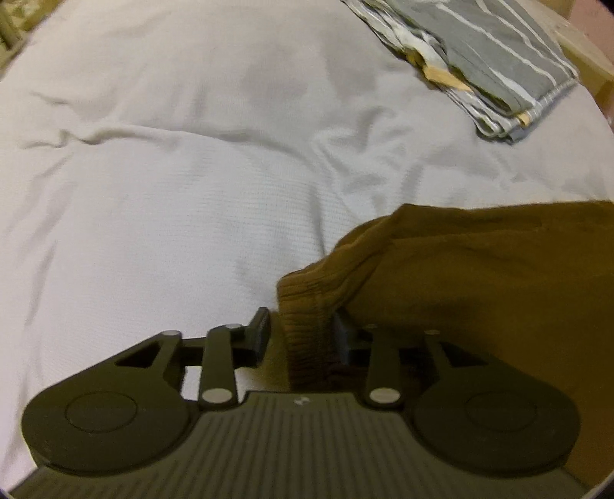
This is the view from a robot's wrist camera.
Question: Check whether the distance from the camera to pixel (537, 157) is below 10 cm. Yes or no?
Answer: No.

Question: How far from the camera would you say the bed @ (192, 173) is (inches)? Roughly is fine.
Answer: Approx. 11 in.

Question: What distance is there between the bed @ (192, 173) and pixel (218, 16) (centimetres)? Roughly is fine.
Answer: Approx. 26 cm.

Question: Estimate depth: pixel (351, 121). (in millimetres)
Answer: Approx. 279 mm.

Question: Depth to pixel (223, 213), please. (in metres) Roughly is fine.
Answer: Approx. 0.25 m.

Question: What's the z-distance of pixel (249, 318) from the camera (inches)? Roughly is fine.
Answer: Approx. 8 in.

